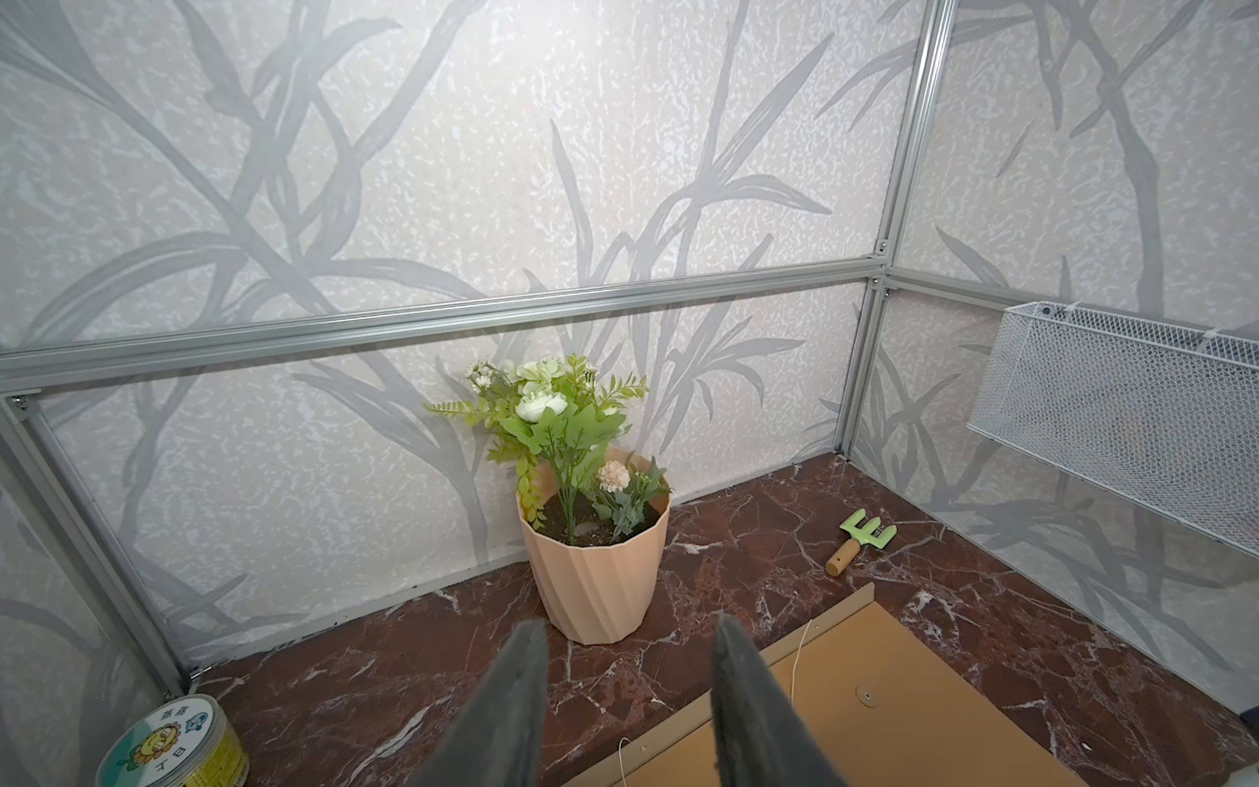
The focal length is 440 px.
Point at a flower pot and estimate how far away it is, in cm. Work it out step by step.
Location: (597, 583)
Edge pixels: (532, 571), (658, 568)
Span in pixels = √((658 - 532)² + (571 - 568)²) = 126 px
Physical span ≈ 15.5 cm
Distance from the camera = focal length · physical span / span in pixels = 440 · 15.5 / 126 = 54.1 cm
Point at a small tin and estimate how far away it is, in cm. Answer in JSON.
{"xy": [181, 747], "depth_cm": 40.5}
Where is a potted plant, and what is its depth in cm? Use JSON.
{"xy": [592, 493], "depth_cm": 58.5}
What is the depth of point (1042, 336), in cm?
62.8
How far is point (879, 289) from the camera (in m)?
0.883
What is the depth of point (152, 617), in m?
0.532
